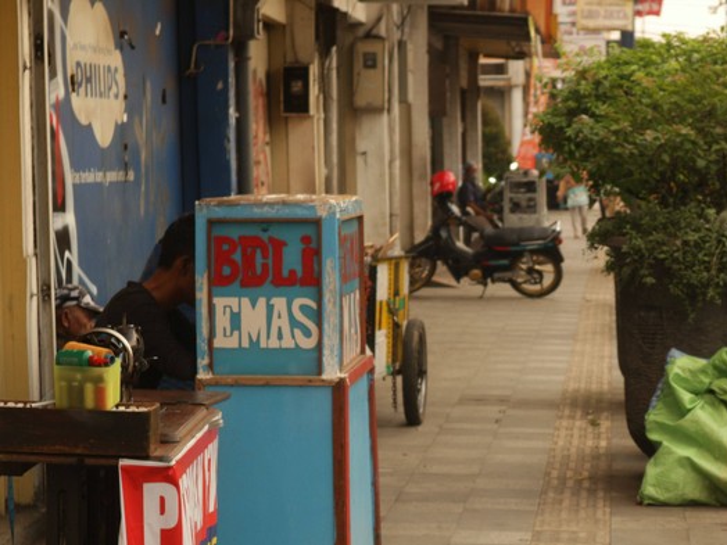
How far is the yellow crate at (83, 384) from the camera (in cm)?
759.1
